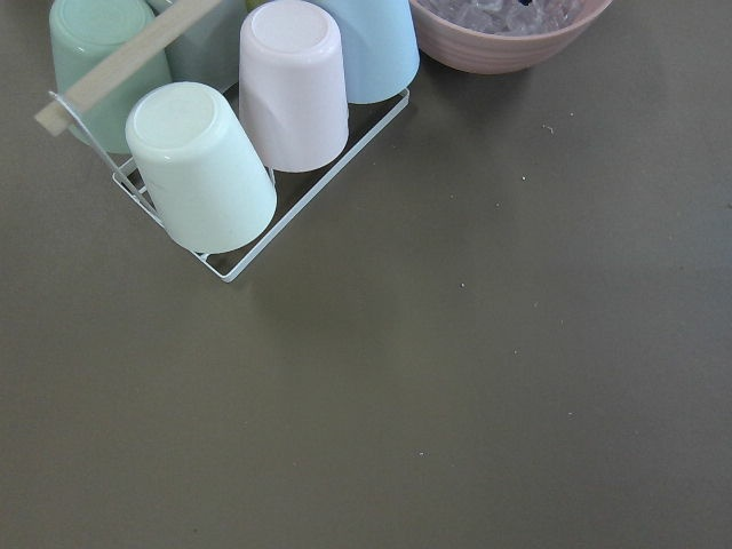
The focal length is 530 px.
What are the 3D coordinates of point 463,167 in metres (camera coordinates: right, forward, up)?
(0.083, 0.455, 0.094)

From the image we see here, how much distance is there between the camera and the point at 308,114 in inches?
12.68

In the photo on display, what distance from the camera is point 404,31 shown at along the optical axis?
1.142ft

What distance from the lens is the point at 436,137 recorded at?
462 millimetres

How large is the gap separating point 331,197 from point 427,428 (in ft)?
0.655

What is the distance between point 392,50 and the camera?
35.0 cm

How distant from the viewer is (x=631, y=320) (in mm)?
422

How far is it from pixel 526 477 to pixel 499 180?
9.36 inches

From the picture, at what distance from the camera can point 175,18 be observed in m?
0.293

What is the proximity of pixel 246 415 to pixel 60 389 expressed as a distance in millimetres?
139

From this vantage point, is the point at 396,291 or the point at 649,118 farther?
the point at 649,118

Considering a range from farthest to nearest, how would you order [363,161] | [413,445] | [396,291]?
[363,161] > [396,291] > [413,445]

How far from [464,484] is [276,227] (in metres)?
0.242

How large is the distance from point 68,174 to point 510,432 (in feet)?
1.343

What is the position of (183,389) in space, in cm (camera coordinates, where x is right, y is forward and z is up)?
(-13.6, 39.5, -8.3)

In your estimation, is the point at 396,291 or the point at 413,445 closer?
the point at 413,445

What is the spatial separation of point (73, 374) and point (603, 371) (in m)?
0.400

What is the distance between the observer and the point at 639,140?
469mm

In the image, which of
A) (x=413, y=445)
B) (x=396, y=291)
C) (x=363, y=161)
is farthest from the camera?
(x=363, y=161)

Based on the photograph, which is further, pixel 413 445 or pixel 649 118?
pixel 649 118

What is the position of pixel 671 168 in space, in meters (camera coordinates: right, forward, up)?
(0.266, 0.462, 0.095)

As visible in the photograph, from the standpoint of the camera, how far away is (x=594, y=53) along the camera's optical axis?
0.493 meters

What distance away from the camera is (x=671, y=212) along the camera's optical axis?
45.0cm
